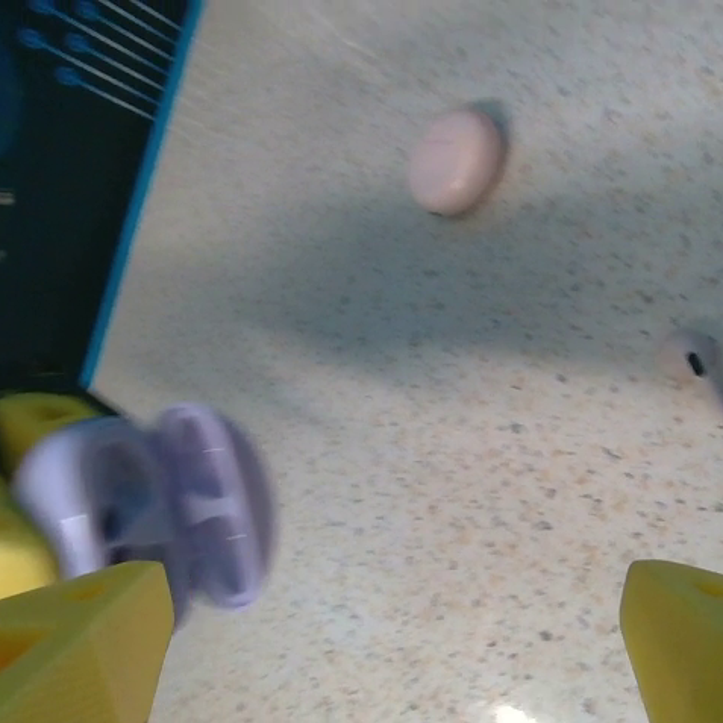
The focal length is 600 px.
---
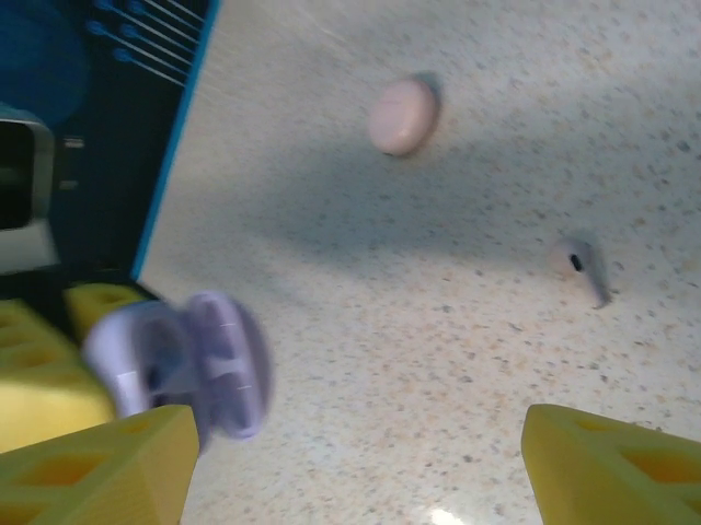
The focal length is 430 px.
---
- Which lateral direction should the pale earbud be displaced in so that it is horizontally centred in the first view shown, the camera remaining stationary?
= left
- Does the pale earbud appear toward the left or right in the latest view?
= right
